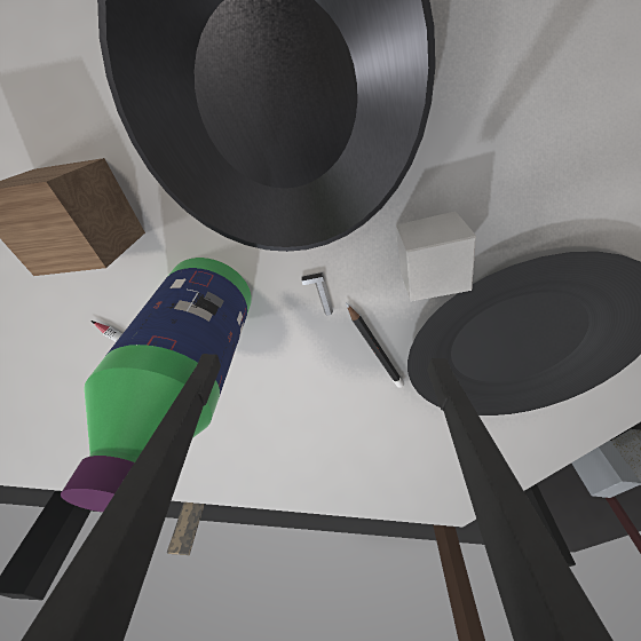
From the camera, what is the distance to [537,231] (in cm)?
19.9

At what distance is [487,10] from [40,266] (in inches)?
10.43

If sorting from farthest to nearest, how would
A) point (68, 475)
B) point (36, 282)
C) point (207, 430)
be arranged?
point (68, 475) → point (207, 430) → point (36, 282)

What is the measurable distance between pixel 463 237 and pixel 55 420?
0.508 metres

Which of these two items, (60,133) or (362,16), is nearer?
(362,16)

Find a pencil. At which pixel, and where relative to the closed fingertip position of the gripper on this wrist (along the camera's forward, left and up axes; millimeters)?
[374,346], offset (114, -47, -2)

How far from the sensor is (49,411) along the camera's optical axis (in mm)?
368

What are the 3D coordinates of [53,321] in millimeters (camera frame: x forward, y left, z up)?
(266, 242, -1)

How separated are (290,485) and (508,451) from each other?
341 millimetres

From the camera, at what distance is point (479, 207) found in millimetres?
190

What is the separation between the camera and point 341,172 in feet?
0.564

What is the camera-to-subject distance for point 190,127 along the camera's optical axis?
0.159 metres

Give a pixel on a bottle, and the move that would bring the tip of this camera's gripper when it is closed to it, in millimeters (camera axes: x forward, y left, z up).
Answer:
[157,371], offset (-8, 80, -3)

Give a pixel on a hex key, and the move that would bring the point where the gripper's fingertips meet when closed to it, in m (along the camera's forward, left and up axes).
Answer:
[321, 290], offset (0.078, 0.001, 0.045)

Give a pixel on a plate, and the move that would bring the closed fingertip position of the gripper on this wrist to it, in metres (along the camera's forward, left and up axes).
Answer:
(272, 108), offset (0.005, 0.027, 0.133)

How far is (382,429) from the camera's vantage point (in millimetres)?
373

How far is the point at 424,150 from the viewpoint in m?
0.170

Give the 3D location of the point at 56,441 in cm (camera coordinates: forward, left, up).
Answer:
(42.0, 37.6, -17.2)

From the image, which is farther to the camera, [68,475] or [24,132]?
[68,475]

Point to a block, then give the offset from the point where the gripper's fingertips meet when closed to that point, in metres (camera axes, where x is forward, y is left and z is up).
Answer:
(436, 255), offset (0.021, -0.066, 0.059)

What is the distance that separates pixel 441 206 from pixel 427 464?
383mm

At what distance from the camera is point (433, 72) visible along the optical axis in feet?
0.426
